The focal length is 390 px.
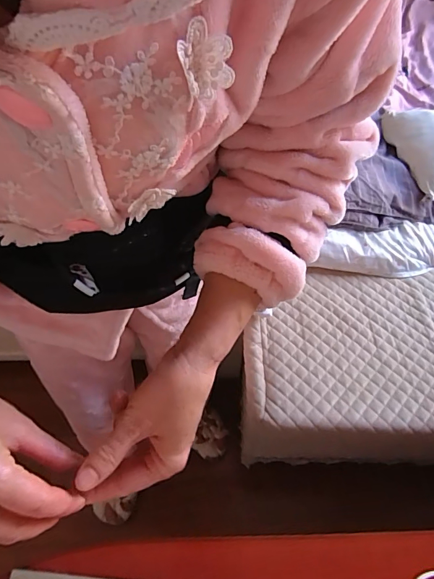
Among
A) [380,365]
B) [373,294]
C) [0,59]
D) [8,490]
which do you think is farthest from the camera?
[373,294]

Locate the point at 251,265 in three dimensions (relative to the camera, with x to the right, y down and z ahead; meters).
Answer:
(0.026, -0.019, 0.290)

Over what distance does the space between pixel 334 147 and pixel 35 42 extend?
210 mm

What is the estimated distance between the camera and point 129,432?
281 mm

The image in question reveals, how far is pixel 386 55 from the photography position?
0.237 meters

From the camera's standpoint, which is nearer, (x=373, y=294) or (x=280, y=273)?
(x=280, y=273)

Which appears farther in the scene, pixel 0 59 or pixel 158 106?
pixel 158 106

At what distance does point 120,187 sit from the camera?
22.1 cm

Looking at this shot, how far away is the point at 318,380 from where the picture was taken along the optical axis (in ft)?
2.460

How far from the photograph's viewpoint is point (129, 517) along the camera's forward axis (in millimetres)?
1031

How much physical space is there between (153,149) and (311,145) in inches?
5.19

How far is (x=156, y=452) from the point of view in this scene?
29.5 cm

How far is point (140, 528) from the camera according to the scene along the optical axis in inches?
40.18

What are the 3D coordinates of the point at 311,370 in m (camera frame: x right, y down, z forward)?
(0.185, 0.154, 0.761)

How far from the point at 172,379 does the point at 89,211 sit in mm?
130

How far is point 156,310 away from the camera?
519 millimetres

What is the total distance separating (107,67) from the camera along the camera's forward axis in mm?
156

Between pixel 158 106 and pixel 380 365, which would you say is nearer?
pixel 158 106

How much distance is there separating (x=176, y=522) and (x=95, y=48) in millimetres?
1126

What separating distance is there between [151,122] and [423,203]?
884 millimetres

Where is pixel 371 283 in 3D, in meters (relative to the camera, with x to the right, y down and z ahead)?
(0.350, -0.017, 0.870)

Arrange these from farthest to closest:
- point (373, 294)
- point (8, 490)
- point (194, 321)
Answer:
point (373, 294) > point (194, 321) > point (8, 490)

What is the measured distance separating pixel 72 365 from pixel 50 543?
646 millimetres
